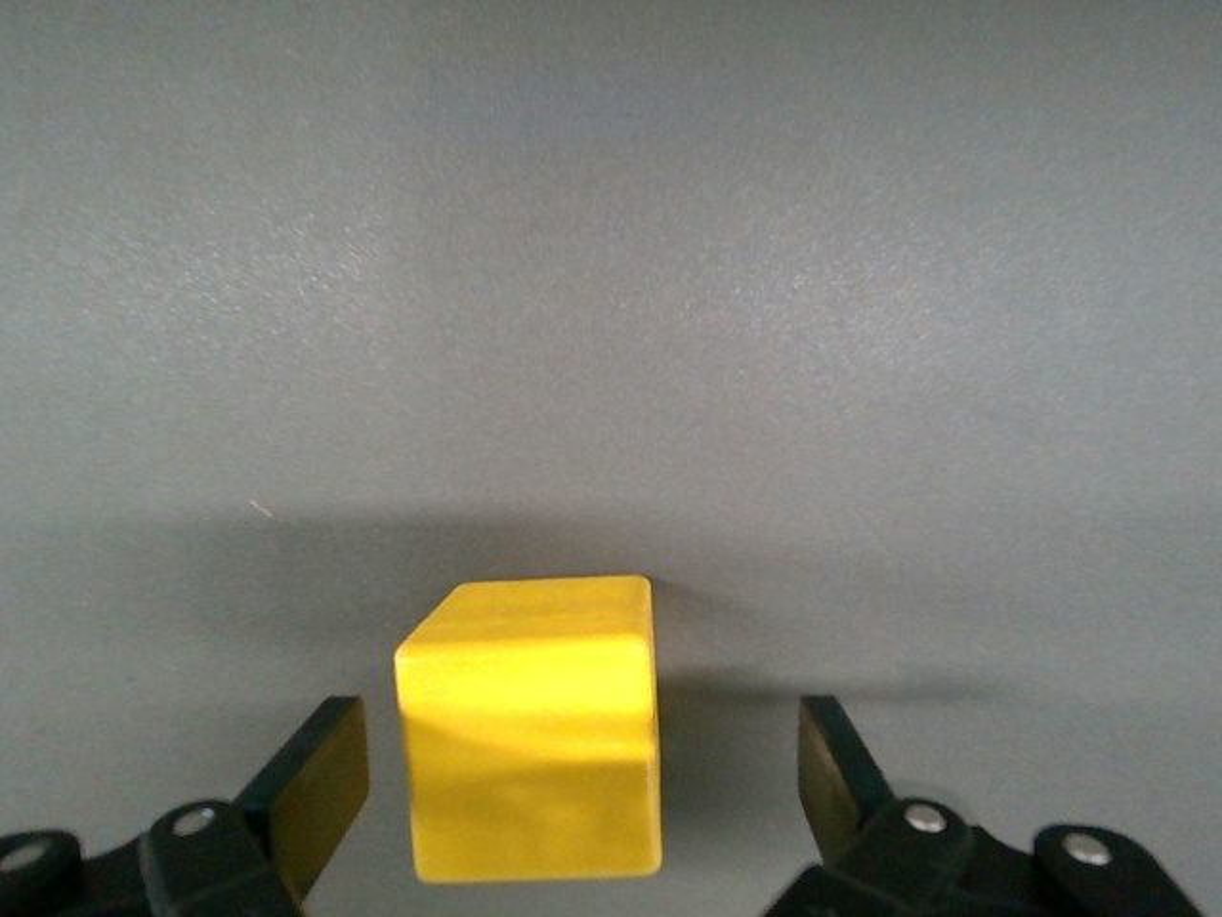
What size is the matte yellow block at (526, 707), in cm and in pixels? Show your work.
Physical size ≈ 6.3 cm
Edge pixels: (521, 582), (534, 878)
Size in pixels = √((534 - 521)² + (878 - 582)²) = 296 px
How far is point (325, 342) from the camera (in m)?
0.182
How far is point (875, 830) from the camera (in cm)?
10.2
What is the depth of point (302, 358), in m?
0.183
